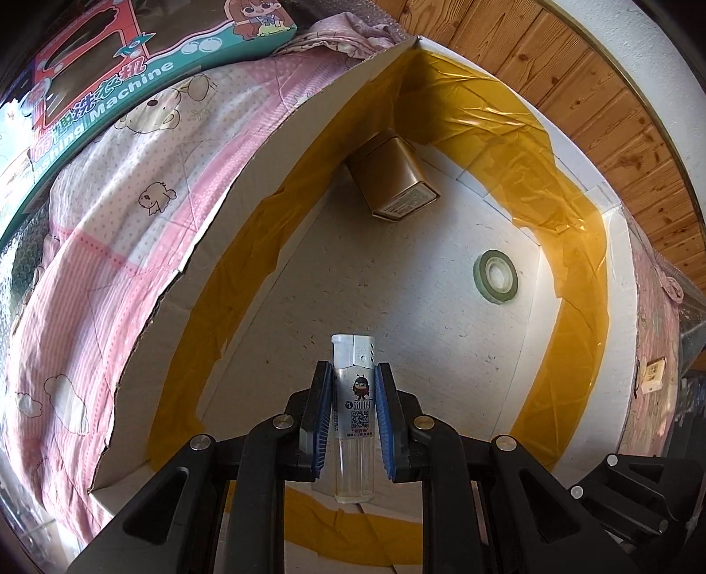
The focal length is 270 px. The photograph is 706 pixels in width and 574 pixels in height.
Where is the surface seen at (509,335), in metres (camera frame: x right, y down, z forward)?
(0.143, 0.043, 0.218)

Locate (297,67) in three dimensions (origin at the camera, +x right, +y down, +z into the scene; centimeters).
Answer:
(-6.4, -25.9, 23.9)

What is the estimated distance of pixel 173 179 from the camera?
0.189 metres

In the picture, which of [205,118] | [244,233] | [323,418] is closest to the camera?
[323,418]

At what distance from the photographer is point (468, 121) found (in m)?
0.183

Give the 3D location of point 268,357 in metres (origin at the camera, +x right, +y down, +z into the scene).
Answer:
(-0.057, 0.047, 0.174)

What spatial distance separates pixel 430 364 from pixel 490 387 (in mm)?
66

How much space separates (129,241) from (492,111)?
12.27 inches

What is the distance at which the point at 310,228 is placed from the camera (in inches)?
8.00

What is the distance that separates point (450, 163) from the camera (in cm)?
23.6

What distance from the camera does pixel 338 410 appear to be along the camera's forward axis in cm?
11.2

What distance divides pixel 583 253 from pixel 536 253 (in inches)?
2.65

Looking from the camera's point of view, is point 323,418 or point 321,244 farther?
point 321,244

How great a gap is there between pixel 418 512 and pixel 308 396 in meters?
0.171

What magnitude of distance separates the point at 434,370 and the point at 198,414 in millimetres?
173

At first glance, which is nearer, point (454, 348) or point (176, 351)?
point (176, 351)

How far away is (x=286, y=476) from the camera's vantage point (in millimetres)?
64

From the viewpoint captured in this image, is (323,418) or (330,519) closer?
(323,418)

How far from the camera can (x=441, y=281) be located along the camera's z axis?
0.216 metres

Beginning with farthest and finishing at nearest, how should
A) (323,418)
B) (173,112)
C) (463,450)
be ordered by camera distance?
(173,112) → (323,418) → (463,450)

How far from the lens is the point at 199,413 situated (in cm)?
14.2

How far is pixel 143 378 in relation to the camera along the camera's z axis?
0.216 ft

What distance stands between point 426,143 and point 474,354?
19.5 centimetres
